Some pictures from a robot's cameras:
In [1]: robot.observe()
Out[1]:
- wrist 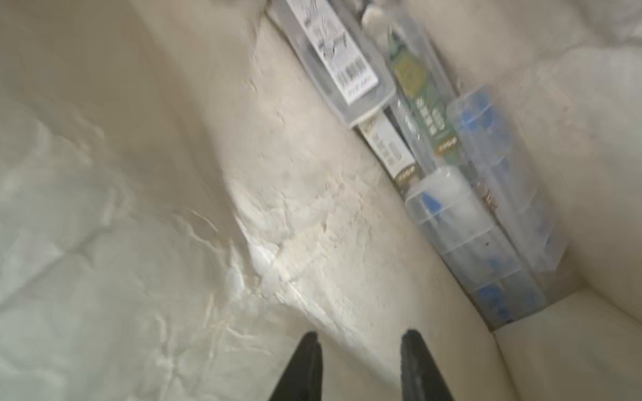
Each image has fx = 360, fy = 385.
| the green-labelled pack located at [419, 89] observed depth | 0.243 meters. |
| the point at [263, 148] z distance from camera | 0.249 meters. |
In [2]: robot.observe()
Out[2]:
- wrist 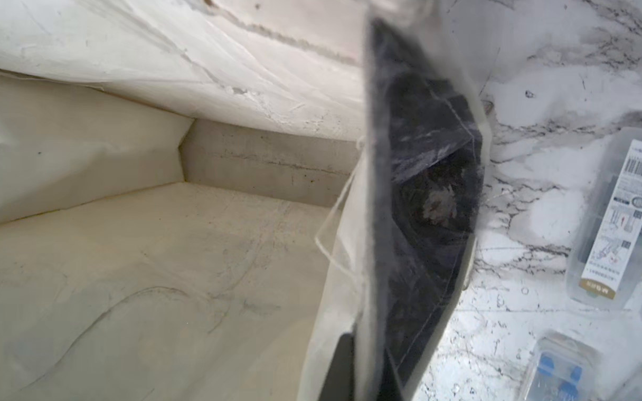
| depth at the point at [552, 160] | 0.267 meters. |
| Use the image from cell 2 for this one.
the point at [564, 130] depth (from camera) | 0.260 meters. |
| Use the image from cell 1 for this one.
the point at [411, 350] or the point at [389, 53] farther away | The point at [389, 53]. |
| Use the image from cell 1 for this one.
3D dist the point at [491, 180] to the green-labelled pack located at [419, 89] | 0.078 meters. |
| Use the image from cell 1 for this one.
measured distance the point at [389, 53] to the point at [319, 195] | 0.108 meters. |
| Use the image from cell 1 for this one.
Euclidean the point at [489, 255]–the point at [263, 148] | 0.173 meters. |
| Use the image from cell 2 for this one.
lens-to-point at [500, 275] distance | 0.297 meters. |
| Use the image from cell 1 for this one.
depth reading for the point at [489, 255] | 0.244 meters. |
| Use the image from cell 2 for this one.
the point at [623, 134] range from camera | 0.243 meters. |
